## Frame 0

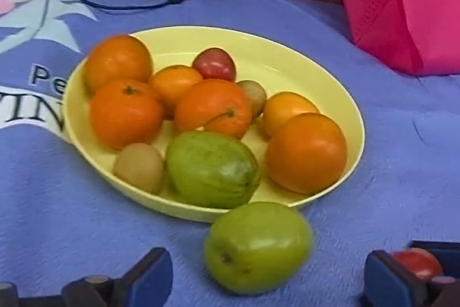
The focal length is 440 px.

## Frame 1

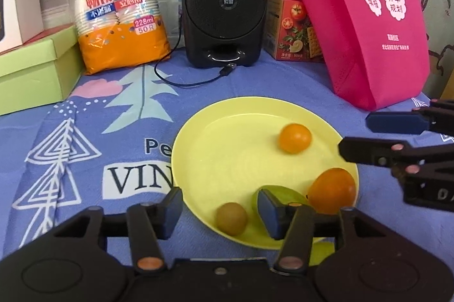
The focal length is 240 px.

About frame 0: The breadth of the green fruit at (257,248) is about 1.8 inches.
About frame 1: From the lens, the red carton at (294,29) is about 14.2 inches away.
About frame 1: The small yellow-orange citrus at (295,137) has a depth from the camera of 9.2 inches.
